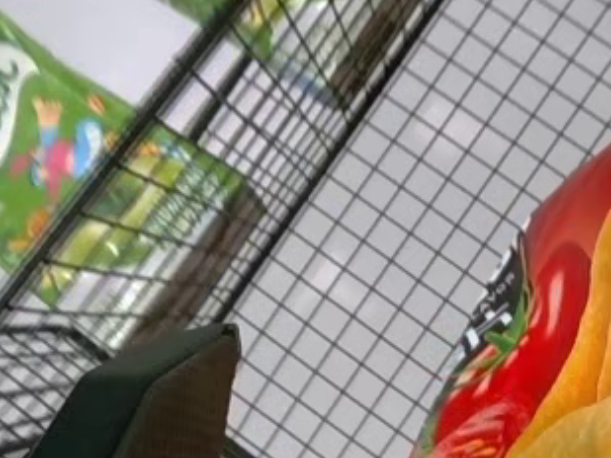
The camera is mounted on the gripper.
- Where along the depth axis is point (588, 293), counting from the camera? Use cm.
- I'd say 11.2 cm.
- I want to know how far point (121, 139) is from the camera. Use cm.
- It's 19.4 cm away.
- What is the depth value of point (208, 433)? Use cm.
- The camera is 9.8 cm from point (208, 433).
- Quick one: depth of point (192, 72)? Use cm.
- About 19.6 cm from the camera.
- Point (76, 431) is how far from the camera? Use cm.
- Looks like 7.4 cm.
